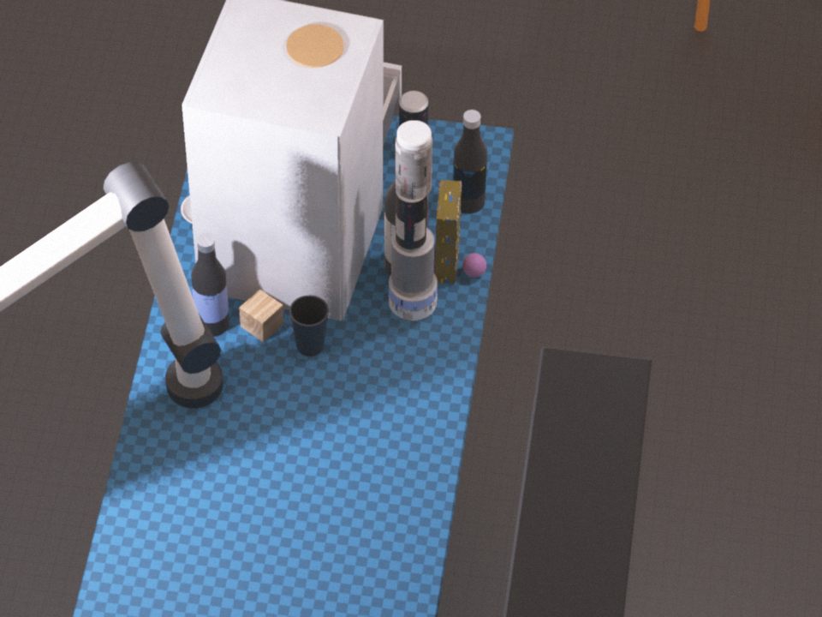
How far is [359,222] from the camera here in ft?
15.713

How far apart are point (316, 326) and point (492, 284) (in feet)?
3.900

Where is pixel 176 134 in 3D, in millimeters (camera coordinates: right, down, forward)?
(-521, -386, 6097)

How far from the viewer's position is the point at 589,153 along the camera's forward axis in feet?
19.925

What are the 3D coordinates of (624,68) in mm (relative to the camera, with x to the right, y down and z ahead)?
(486, -547, 6235)

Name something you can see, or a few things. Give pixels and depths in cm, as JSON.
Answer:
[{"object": "can", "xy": [413, 266], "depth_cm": 471.8}, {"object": "cup", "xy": [309, 324], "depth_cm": 478.9}]

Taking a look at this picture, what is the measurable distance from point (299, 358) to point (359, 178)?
1.106 ft

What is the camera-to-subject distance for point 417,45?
627.2 centimetres

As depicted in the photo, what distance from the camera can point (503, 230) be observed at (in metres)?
5.934

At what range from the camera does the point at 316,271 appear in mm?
4740

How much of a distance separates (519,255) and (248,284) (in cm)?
119.3

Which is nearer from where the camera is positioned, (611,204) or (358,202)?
(358,202)

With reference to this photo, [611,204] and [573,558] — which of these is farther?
[611,204]

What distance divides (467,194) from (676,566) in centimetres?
95.0

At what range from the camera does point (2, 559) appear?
5.402m

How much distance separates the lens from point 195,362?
461.8 centimetres

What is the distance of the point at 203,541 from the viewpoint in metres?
4.545

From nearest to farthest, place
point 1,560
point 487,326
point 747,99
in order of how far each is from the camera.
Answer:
point 1,560 < point 487,326 < point 747,99
